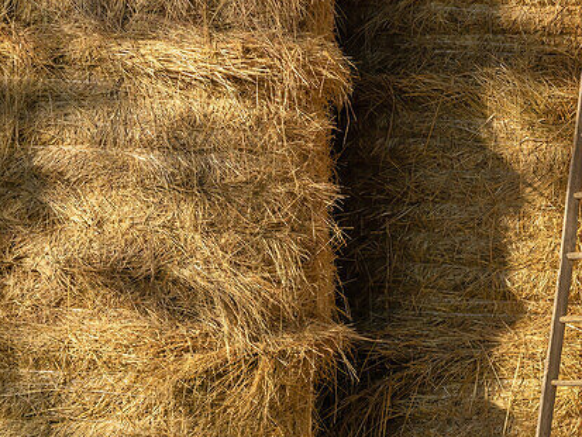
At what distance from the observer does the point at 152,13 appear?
5.88m

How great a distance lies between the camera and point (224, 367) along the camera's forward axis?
5731mm

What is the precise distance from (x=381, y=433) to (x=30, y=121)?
1.91 metres

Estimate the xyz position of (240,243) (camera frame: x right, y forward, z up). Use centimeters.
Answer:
(-19, 581, -9)

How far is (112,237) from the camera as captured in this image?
18.9ft

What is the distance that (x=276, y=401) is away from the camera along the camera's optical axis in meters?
5.80

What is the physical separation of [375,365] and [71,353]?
143 cm

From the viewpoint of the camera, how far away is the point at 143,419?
567cm

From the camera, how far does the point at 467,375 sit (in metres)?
6.40

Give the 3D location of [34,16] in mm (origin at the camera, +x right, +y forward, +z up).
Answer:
(-952, 5911, 754)

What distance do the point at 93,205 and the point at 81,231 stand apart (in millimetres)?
108

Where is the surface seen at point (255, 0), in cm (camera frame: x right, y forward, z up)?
(-13, 595, 83)

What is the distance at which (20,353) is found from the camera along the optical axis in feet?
18.8

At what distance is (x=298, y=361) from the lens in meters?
5.84

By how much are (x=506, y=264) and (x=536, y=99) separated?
0.72m

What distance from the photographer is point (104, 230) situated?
18.9 feet

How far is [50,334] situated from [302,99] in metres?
1.29

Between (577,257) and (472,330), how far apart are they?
1.76 ft
